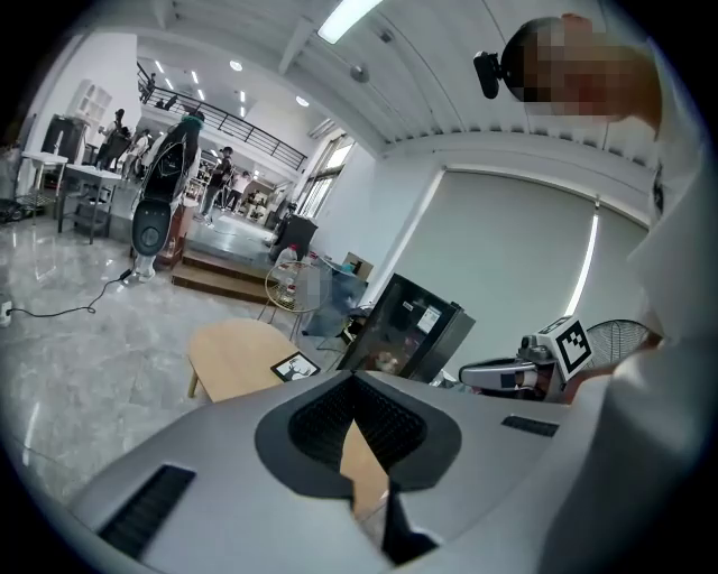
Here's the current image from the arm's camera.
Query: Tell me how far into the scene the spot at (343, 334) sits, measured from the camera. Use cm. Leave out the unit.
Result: 209.5
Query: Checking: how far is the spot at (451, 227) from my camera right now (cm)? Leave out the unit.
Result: 160.3
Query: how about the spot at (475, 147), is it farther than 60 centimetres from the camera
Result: yes
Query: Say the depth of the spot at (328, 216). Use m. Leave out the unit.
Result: 3.213
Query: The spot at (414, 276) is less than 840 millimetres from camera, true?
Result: no
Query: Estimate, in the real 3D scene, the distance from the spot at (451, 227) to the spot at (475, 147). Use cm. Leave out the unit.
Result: 95.6
